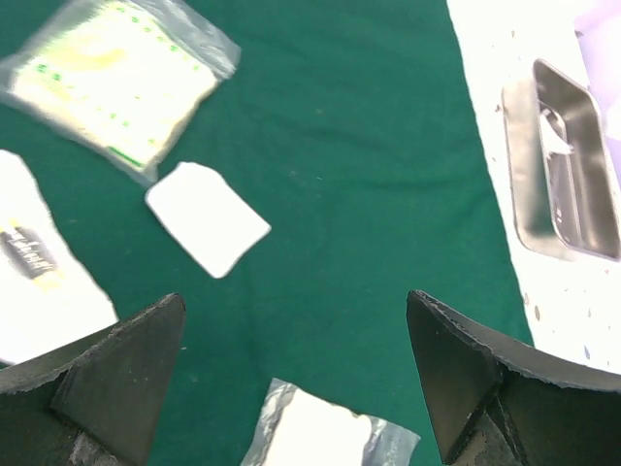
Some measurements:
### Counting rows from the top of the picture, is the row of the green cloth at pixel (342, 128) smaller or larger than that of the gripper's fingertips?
Smaller

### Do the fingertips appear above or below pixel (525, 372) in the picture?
Above

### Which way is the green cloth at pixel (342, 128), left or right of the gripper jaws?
Right

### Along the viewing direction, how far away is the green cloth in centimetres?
Roughly 31.9 centimeters

